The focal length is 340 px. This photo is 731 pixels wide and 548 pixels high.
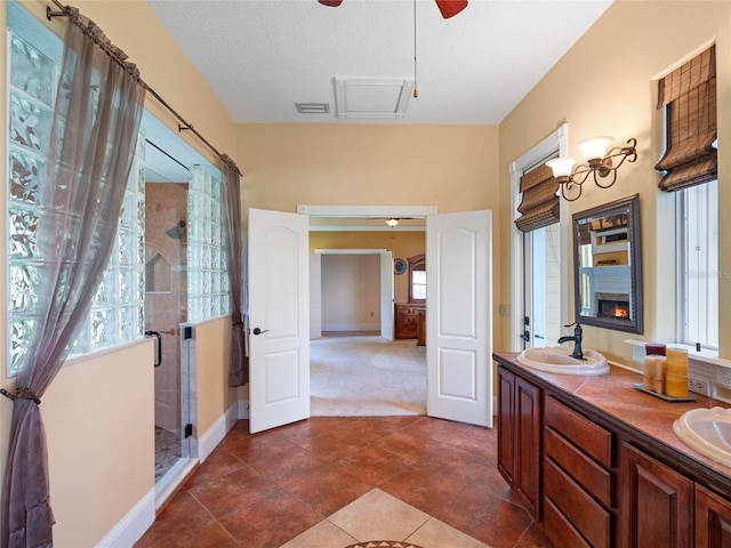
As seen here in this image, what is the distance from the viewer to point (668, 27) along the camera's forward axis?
1.70 m

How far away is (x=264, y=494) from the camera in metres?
2.28

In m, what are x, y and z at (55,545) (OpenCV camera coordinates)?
(-1.27, 1.11, 1.38)

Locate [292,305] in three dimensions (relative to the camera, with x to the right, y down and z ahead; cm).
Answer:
(-73, 32, 342)

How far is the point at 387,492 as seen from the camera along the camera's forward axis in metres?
2.29

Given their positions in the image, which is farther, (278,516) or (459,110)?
(459,110)

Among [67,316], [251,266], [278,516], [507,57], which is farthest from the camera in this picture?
[251,266]

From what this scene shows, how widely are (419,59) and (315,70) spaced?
0.81m

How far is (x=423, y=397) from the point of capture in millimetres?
4168

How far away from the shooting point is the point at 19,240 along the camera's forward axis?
4.19 ft

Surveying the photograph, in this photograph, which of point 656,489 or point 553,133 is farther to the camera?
point 553,133

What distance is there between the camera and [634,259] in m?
1.89

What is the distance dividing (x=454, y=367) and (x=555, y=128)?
2.32m

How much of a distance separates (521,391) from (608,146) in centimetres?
156

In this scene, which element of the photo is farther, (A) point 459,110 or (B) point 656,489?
(A) point 459,110

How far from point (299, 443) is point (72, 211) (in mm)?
2475

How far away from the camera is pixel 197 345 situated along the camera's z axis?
104 inches

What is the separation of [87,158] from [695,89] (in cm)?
274

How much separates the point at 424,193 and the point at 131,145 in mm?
2693

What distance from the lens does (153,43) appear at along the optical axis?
2082 mm

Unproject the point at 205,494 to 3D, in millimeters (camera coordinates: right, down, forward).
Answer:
(-1085, 1494, 2283)

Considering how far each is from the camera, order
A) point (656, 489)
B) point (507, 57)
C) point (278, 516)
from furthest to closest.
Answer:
point (507, 57), point (278, 516), point (656, 489)

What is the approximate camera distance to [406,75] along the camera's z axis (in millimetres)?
2748
